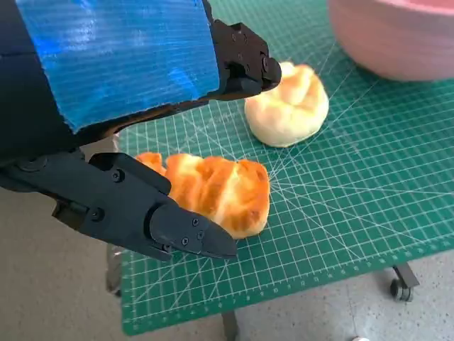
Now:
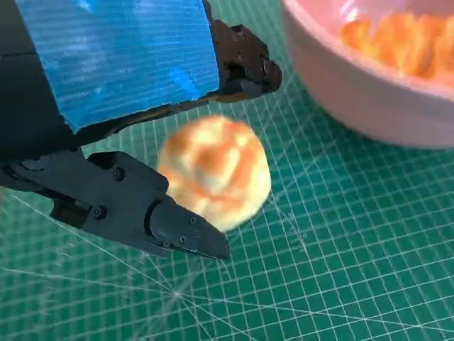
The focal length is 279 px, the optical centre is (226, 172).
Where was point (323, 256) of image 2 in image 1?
[373, 156]
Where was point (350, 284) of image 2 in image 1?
[396, 171]
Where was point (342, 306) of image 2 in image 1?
[392, 185]
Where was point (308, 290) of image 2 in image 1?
[364, 176]
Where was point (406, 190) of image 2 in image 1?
[428, 115]
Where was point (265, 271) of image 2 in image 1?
[330, 167]
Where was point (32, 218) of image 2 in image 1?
[144, 143]
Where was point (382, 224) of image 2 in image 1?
[414, 136]
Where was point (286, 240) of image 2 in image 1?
[343, 148]
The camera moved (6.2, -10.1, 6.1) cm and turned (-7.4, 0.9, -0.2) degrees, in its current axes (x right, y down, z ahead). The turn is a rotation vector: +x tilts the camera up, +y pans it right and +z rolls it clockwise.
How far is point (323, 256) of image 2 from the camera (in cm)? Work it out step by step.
In image 1: (373, 156)
Lens distortion: small
With the camera's turn undone = (373, 156) rotated by (7.4, -0.9, 0.2) degrees = (370, 120)
Shift in y = 120 − 256 = -136 px
Pixels from centre = 120 − 172 = -52 px
Depth = (focal length × move down − pixels from centre × move ahead) / shift = (279 × (-10.1) − (-52) × 6.1) / (-136) = (-2817.9 − (-317.2)) / (-136) = -2500.7 / (-136) = 18.4 cm
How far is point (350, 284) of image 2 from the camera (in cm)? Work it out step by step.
In image 1: (396, 171)
Lens distortion: small
With the camera's turn undone = (396, 171) rotated by (7.4, -0.9, 0.2) degrees = (392, 136)
Shift in y = 136 − 284 = -148 px
Pixels from centre = 136 − 172 = -36 px
Depth = (focal length × move down − pixels from centre × move ahead) / shift = (279 × (-10.1) − (-36) × 6.1) / (-148) = (-2817.9 − (-219.6)) / (-148) = -2598.3 / (-148) = 17.6 cm
